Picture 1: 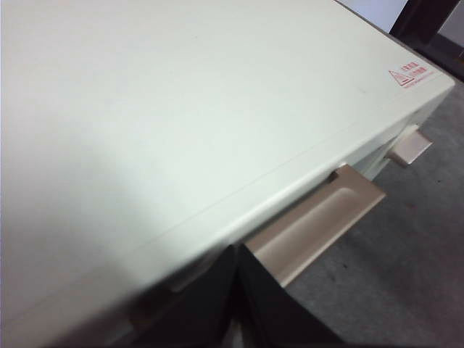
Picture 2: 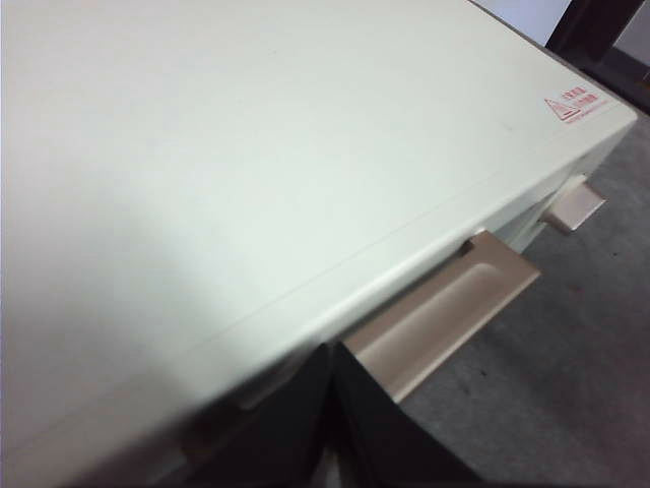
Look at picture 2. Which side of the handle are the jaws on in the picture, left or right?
Left.

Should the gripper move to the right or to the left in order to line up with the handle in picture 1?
Right.

